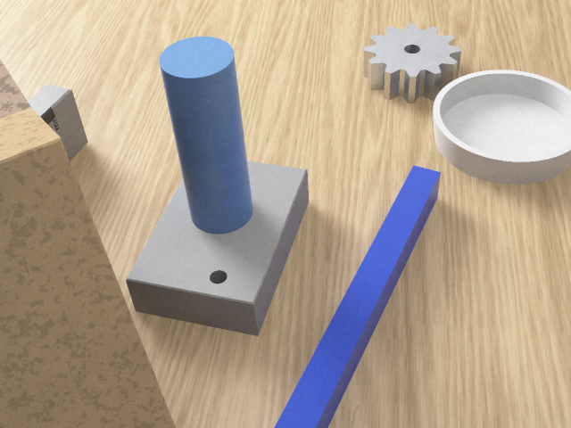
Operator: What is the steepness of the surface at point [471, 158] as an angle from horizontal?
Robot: 84°
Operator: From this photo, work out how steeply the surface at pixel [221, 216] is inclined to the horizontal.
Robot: 90°
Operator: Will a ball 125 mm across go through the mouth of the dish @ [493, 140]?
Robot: No
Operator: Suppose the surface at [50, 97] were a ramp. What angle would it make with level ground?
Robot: 0°
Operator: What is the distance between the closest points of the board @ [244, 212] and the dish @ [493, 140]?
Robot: 61 mm
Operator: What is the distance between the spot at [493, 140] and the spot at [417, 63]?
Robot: 52 mm
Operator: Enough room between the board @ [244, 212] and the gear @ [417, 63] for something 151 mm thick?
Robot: No
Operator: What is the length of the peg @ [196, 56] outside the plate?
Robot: 67 mm
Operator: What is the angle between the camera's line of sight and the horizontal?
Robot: 45°
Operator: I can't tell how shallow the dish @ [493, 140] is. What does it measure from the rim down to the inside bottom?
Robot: 10 mm
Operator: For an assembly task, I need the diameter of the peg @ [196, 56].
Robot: 23 mm
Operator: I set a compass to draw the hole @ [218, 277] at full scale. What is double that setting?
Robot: 6 mm
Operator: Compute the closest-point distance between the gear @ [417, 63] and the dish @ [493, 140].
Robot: 7 mm
